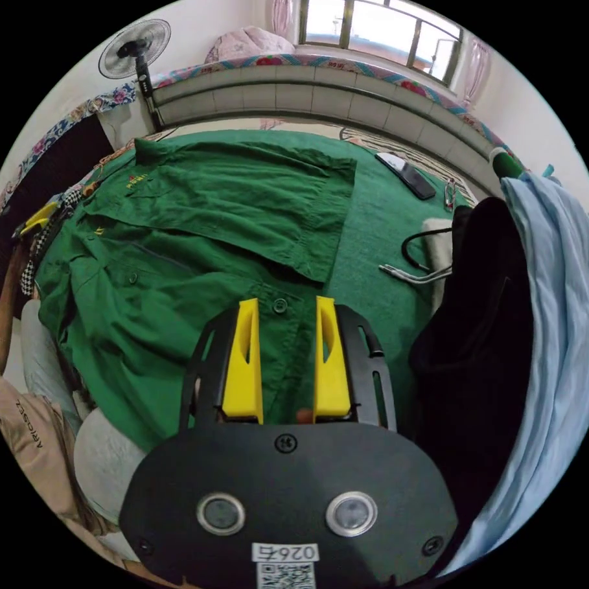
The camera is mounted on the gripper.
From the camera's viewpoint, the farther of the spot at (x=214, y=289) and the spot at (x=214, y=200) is the spot at (x=214, y=200).
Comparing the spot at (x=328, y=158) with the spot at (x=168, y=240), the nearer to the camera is the spot at (x=168, y=240).
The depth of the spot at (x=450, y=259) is 249 mm.
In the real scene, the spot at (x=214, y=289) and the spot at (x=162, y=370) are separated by 117 mm, point to point.
